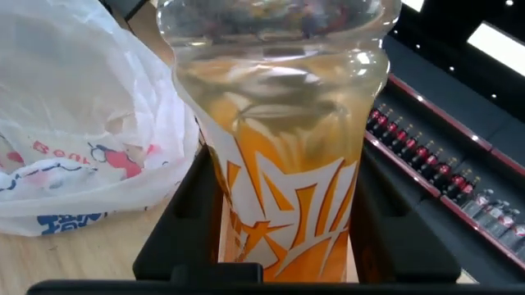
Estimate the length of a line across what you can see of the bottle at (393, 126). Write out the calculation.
True size ≈ 20.3 cm
Edges: (383, 142), (401, 116)
Size in pixels = √((401 - 383)² + (142 - 116)²) = 32 px
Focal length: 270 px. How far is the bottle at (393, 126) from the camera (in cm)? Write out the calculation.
Depth = focal length · true size / size in pixels = 270 · 20.3 / 32 = 171.3 cm
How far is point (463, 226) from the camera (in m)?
1.554
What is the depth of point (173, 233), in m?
0.074
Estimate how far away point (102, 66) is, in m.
0.346
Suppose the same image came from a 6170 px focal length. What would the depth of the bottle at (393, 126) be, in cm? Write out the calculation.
Depth = focal length · true size / size in pixels = 6170 · 20.3 / 32 = 3914.1 cm
